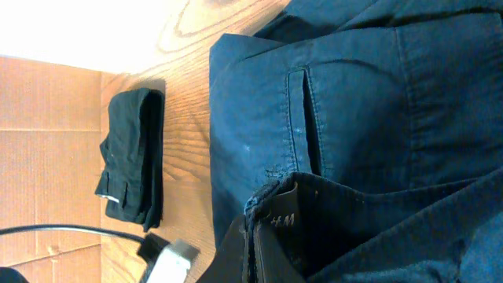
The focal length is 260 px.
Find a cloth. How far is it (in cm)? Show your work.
Location: (130, 185)
Edges: (128, 221), (130, 91)
Span in the image = √((130 - 128)² + (221 - 91)²) = 130 px
Real span ≈ 24.0 cm
Depth = focal length × real span / span in the image = 260 × 24.0 / 130 = 48.0 cm
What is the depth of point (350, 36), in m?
0.171
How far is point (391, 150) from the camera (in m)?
0.161
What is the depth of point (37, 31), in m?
0.623
